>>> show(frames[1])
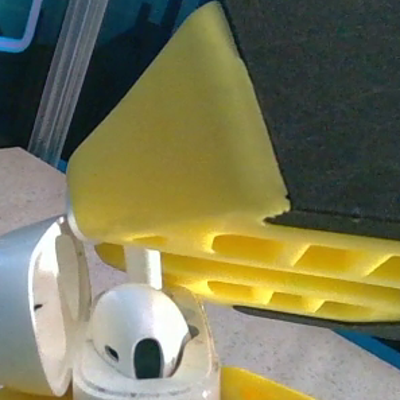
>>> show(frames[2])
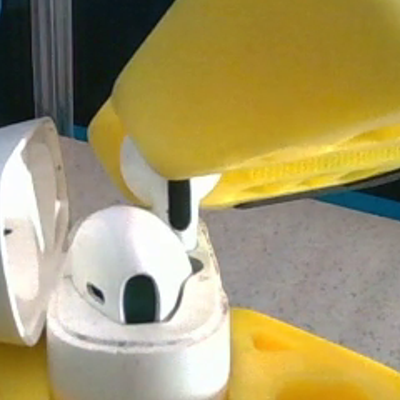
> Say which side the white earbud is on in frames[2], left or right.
Left
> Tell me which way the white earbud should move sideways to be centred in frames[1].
Right
